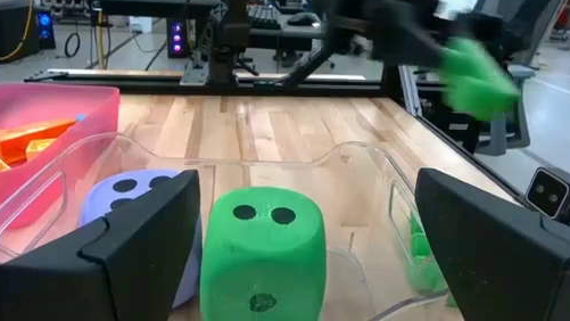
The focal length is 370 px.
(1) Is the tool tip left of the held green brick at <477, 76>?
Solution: Yep
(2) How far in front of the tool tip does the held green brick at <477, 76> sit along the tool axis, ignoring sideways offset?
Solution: I'd say 0.177m.
